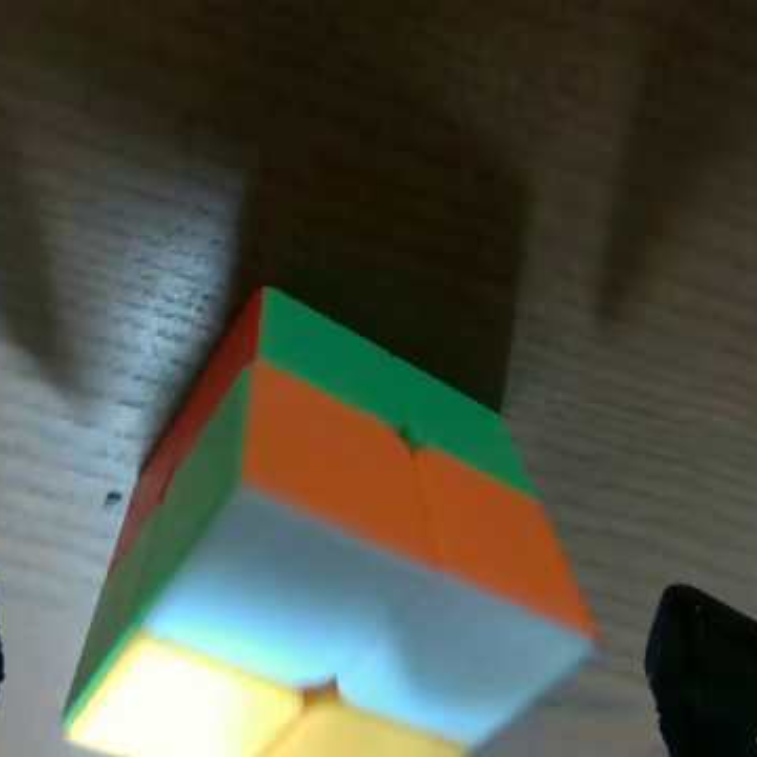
**Question:** Distance of the colourful cube from the lens? Answer in m. Format: JSON
**Answer:** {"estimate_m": 0.075}

**Question:** How much do the fingers need to go left or right to get in line with the colourful cube? Answer in m. Format: JSON Positive means right.
**Answer:** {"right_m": 0.004}

**Question:** In the picture from the camera on the wrist, what's the up/down difference between the colourful cube and the gripper's direction line? Answer in m. Format: JSON Positive means down.
**Answer:** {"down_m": -0.016}

